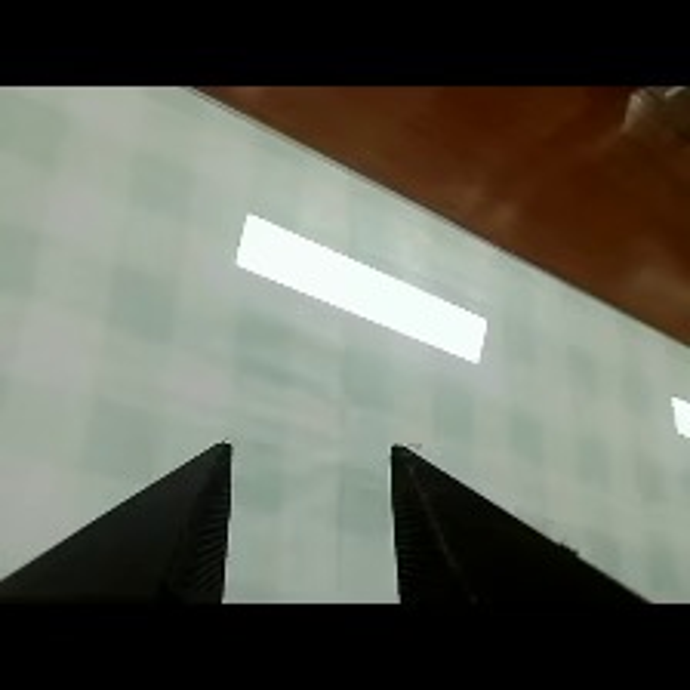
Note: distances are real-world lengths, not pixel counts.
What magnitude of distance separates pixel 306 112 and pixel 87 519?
33.5 centimetres

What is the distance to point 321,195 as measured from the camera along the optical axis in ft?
1.73

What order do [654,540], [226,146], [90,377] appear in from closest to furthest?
[90,377] < [226,146] < [654,540]

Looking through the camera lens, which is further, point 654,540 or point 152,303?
point 654,540

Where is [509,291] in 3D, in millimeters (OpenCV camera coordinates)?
(158, -55, 619)

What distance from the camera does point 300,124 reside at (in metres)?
0.53

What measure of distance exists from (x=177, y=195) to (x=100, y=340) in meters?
0.11

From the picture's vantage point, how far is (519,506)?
54.1 cm

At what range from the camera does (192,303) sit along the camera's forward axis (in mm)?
435

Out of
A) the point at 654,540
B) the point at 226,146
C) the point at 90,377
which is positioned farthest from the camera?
the point at 654,540

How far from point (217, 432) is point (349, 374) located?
0.359 feet

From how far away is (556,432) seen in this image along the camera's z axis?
1.949ft

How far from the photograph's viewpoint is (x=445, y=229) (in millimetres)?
594

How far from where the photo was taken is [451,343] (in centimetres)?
55.6

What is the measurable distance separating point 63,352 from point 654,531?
1.661 ft

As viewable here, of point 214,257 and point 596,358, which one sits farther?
point 596,358

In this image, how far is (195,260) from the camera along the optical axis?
0.45m

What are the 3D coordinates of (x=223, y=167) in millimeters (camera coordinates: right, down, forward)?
(-64, -123, 482)

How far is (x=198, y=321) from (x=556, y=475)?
0.31 m

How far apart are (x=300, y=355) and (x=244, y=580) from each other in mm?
144

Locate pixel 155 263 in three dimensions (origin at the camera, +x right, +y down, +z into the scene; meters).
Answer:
(-0.096, -0.054, 0.429)

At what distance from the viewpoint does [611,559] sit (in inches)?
22.91

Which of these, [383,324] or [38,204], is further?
[383,324]
